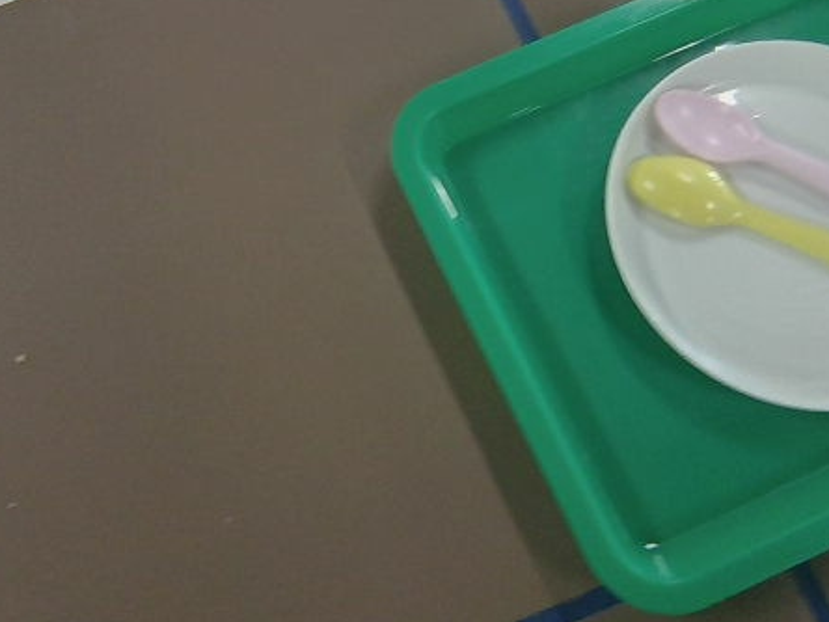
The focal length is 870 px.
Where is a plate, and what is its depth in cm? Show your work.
Location: (779, 326)
Endpoints: (797, 41), (797, 406)
Apparent size = 406 - 41 = 365 px
Real size ~ 18.3 cm
Distance = focal length * real size / apparent size = 870 * 18.3 / 365 = 43.6 cm
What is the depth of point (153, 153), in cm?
45.9
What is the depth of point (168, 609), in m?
0.400
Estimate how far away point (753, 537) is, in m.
0.376
